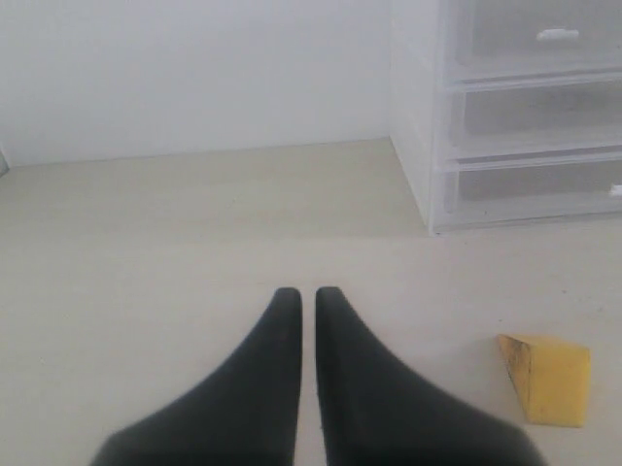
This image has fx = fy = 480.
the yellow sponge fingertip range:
22.2cm.
